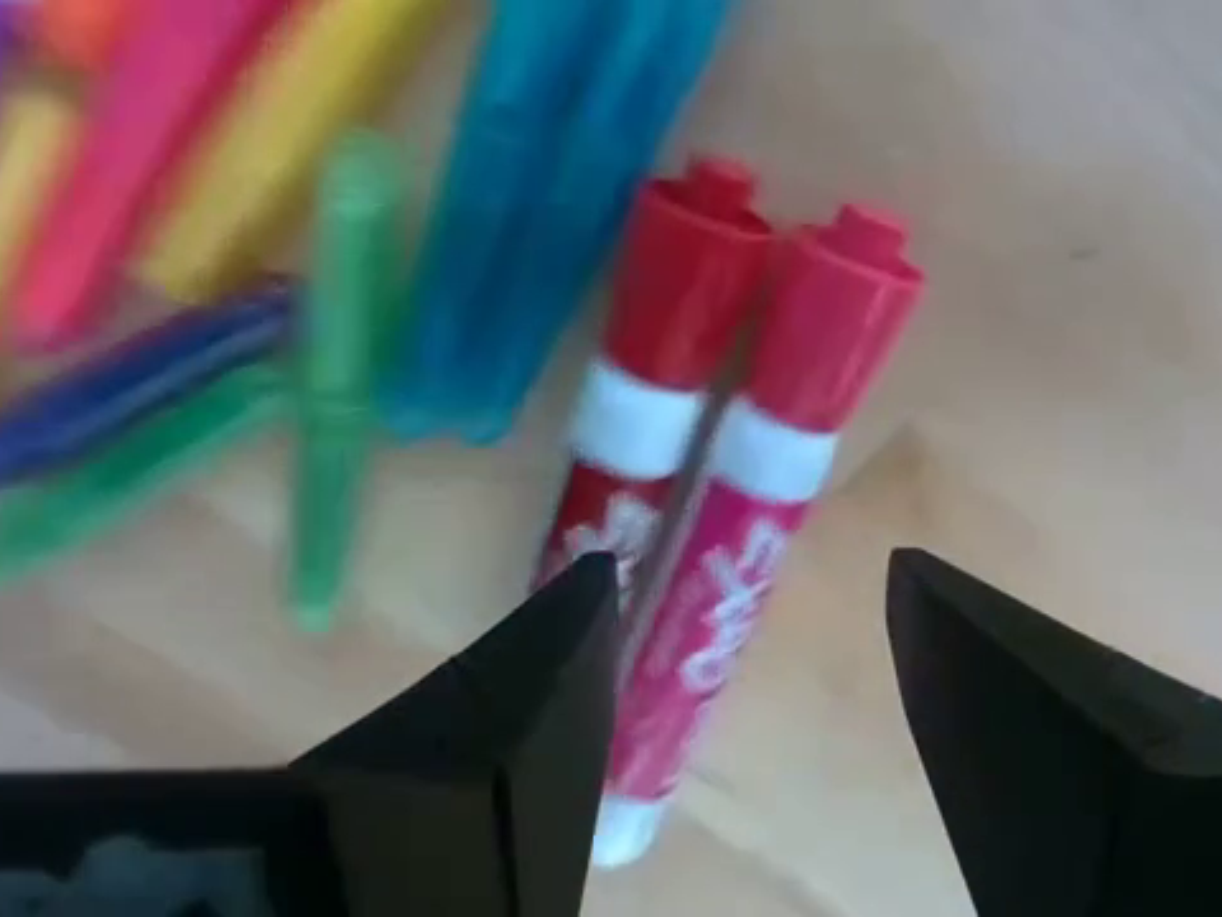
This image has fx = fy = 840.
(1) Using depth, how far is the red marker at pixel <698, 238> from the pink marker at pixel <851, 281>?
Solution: 2 cm.
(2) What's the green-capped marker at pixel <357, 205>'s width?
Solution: 1 cm.
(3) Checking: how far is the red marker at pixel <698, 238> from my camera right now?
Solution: 10 cm.
